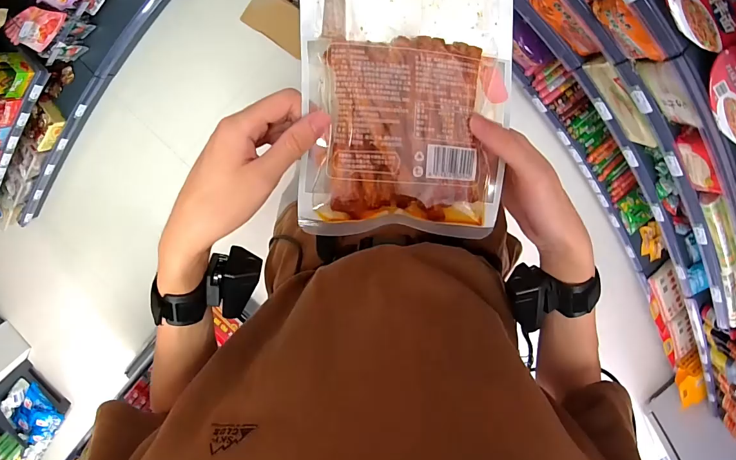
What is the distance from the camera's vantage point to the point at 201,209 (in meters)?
0.250

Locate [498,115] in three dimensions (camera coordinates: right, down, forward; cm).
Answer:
(10.0, -8.8, 28.4)

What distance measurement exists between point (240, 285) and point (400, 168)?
15.9cm

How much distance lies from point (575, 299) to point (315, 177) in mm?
245

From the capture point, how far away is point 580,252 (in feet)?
0.976

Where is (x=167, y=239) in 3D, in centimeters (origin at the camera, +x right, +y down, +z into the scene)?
(-14.2, 0.4, 26.0)

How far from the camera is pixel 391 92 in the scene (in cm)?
26.5

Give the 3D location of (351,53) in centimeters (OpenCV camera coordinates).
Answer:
(-0.8, -12.1, 25.4)

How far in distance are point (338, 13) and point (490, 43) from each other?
0.376 ft

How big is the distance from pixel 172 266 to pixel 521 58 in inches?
48.22

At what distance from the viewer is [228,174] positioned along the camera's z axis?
248 mm

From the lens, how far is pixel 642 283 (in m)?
1.494

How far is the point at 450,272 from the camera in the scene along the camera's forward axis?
0.370 meters

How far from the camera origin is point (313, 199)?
0.289m

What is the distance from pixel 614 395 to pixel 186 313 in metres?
0.393

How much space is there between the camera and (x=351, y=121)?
266mm

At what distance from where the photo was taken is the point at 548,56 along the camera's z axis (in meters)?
1.108

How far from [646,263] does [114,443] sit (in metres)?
1.867
